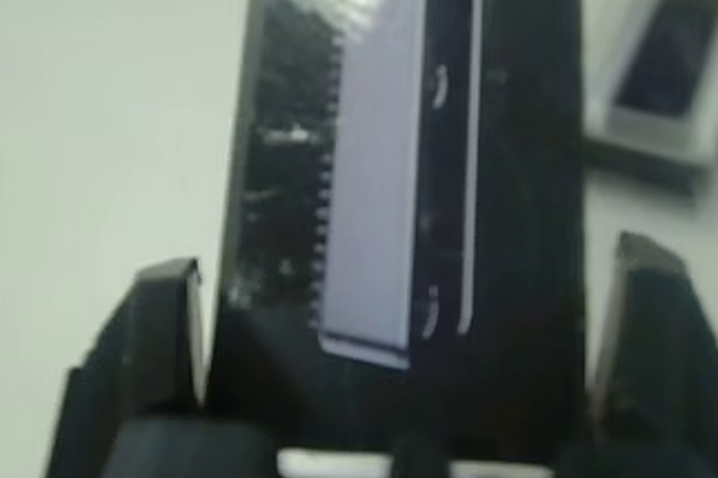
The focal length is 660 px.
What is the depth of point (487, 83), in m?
0.10
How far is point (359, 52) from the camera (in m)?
0.10
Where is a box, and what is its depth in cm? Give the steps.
Location: (403, 279)
Opposite edges: (236, 131), (579, 131)
Span in pixels = 579 - 236 = 343 px
Actual span: about 5.3 cm
Distance = focal length * actual span / span in pixels = 660 * 5.3 / 343 = 10.2 cm
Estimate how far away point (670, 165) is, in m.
0.21
